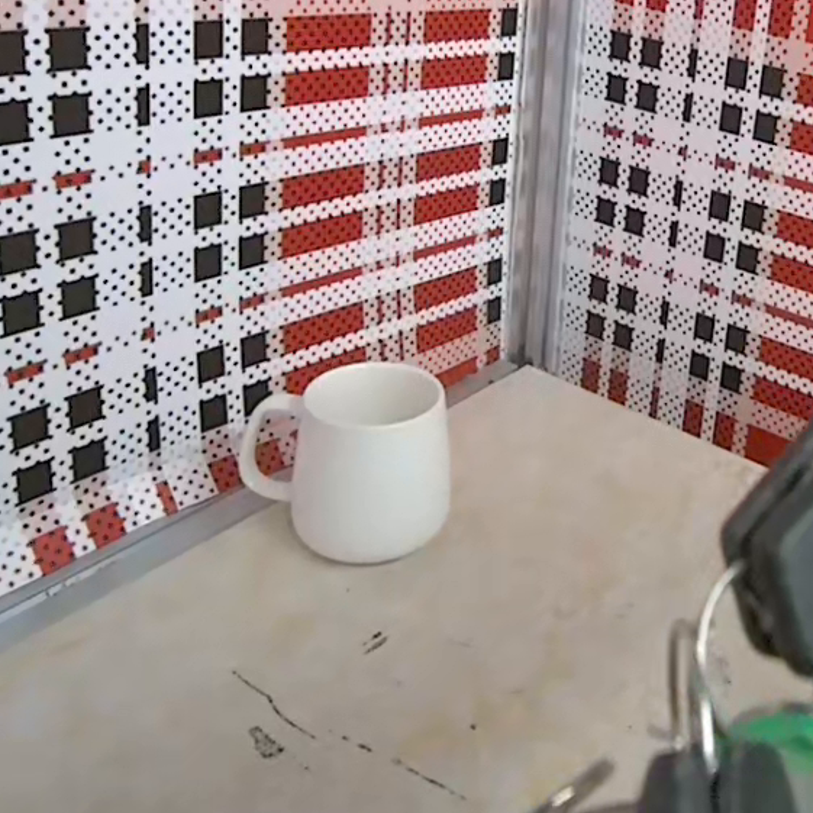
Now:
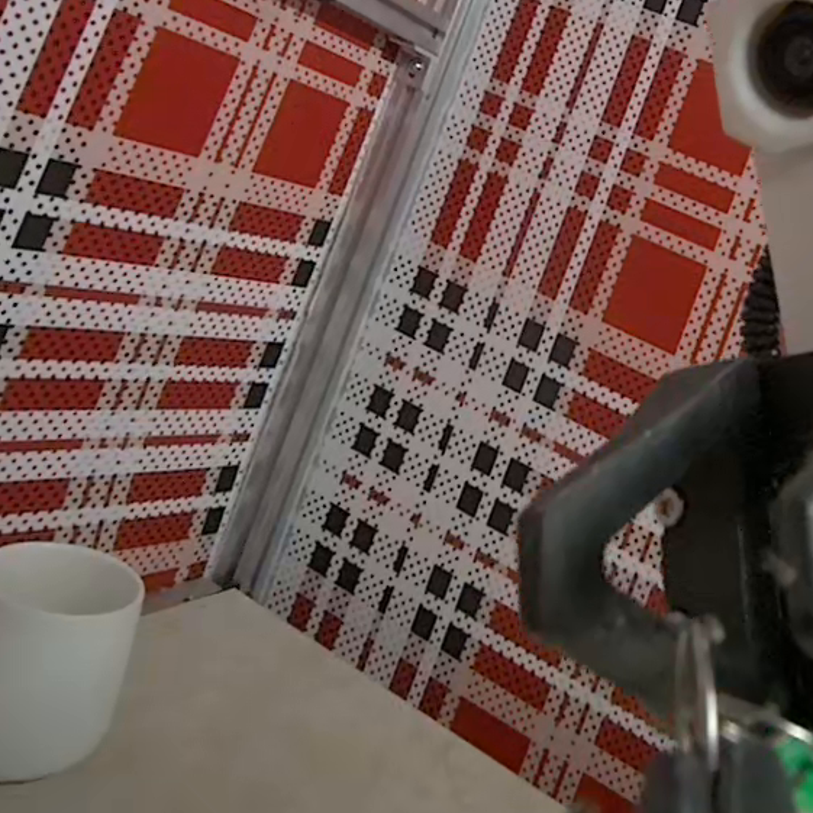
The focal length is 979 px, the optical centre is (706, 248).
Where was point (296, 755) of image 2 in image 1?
[611, 502]
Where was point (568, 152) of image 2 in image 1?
out of view
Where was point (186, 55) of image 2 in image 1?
out of view
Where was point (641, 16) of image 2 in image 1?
out of view
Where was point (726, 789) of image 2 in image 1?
on the gripper
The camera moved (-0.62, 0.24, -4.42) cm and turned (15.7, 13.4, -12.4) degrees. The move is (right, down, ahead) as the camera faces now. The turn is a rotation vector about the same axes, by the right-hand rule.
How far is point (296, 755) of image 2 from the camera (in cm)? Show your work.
In image 1: (611, 502)
Lens distortion: small, but non-square pixels can throw off triangulation
Depth ≈ 62.4 cm
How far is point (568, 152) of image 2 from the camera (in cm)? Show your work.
In image 1: out of view, so can't triangulate
Depth ≈ 80.9 cm
